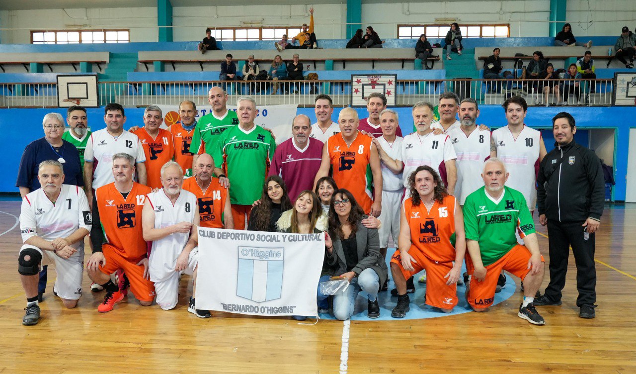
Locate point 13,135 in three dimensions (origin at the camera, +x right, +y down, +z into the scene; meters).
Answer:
(-10.21, -1.73, 15.59)

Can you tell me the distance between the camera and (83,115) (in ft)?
18.4

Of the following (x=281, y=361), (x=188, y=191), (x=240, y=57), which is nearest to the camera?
(x=281, y=361)

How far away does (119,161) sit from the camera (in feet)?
14.9

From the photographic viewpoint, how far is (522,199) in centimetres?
448

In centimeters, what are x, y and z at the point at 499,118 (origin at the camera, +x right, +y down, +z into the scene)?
(564, -212, 1442)

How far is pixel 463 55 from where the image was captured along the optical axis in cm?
1828

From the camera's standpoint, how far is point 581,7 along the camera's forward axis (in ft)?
63.8

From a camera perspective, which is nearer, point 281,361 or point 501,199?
point 281,361

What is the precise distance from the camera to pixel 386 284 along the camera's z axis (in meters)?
5.28

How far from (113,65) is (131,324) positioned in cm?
1756

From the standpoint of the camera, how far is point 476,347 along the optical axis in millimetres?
3654

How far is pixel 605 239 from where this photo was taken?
8.52 m

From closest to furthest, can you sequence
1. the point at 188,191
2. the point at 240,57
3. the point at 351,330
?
the point at 351,330
the point at 188,191
the point at 240,57

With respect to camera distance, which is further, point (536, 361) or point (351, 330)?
point (351, 330)

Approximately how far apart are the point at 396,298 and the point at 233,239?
1911 millimetres

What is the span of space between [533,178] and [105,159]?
4831 mm

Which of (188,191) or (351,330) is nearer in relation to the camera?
(351,330)

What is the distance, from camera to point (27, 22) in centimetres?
2162

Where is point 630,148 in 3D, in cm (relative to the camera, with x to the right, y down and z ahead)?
(981, -121, 1457)

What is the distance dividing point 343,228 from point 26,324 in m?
2.95

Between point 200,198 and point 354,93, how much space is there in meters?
10.6

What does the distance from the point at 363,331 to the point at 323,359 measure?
66 cm
